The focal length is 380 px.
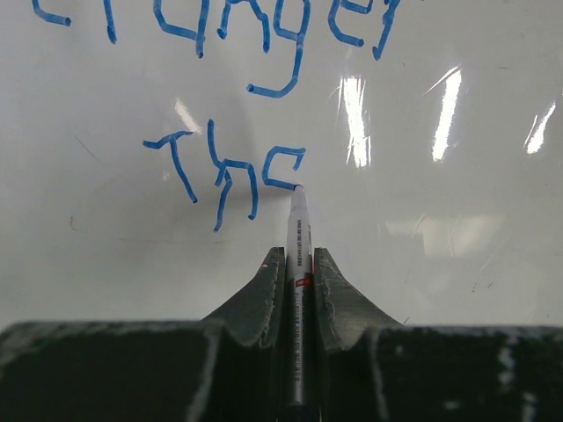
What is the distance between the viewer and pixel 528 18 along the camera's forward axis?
7.08 inches

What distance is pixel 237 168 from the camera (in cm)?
20.0

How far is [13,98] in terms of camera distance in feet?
0.602

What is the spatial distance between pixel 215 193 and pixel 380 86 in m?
0.102

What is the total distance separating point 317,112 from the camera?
0.629ft

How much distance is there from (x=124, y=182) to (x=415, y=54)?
16.1cm

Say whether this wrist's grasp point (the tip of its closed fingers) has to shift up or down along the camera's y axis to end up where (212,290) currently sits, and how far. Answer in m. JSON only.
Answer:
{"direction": "down", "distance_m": 0.027}

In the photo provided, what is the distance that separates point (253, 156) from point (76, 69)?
0.297 feet

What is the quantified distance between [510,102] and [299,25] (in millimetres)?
119

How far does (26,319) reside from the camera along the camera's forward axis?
0.225 metres

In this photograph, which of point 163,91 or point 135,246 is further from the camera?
point 135,246

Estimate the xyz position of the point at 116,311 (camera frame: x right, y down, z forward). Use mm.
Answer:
(-95, 59, 226)

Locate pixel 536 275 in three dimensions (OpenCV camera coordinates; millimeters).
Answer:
(166, 42, 235)

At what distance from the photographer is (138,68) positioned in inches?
7.13

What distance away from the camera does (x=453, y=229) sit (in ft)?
0.719

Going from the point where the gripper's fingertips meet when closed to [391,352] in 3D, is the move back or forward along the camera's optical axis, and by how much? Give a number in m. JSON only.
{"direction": "back", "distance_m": 0.116}

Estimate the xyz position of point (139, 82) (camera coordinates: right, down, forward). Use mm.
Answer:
(-67, -61, 183)

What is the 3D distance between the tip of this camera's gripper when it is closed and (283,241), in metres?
0.067

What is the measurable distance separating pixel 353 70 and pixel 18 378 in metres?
0.183

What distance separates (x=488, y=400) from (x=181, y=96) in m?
0.184

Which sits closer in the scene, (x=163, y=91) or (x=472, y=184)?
(x=163, y=91)

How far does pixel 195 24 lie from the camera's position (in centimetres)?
17.5

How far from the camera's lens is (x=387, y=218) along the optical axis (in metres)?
0.215

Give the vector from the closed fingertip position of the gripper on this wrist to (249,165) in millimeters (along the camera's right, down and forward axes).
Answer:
(-25, -43, 51)
